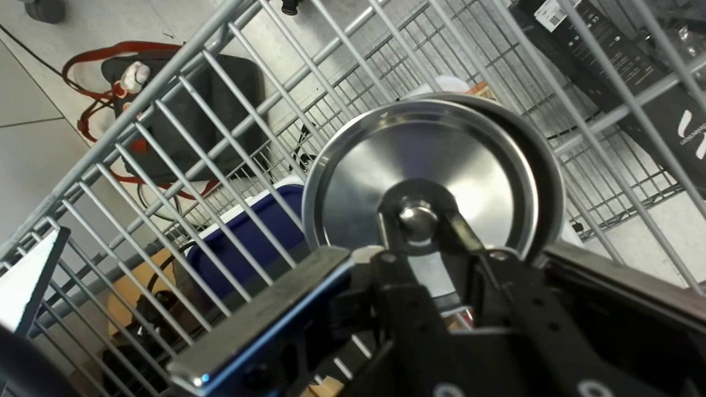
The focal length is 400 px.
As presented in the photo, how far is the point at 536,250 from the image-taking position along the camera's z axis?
175mm

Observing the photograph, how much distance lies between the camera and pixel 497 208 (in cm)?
17.3

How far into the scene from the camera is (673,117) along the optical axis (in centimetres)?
57.9

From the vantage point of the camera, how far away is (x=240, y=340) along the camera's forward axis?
90 mm

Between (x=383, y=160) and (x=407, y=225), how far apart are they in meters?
0.034

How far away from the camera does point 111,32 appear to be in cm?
96.8

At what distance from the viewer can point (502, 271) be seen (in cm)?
11.8

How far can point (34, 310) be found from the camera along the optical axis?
22.0 cm

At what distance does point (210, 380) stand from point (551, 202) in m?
0.146

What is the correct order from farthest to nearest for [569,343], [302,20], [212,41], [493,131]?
[302,20] > [212,41] > [493,131] > [569,343]

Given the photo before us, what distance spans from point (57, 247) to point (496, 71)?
0.708 m

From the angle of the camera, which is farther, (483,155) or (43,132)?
(43,132)

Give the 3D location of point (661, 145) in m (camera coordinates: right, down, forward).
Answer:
(0.133, -0.024, 0.175)

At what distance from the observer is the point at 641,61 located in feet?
1.862

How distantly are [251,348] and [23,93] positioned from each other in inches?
48.99

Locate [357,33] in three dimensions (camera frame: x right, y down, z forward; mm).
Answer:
(7, -339, 826)

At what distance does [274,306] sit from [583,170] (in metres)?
0.799

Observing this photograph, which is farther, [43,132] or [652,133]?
[43,132]

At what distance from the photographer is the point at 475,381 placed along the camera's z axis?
7.7 cm

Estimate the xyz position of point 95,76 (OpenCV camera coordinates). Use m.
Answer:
(-0.640, -0.307, 1.005)

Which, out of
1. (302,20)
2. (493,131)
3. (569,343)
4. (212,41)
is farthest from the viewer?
(302,20)

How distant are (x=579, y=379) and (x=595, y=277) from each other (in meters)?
0.048

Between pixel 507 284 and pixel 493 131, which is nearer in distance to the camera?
pixel 507 284
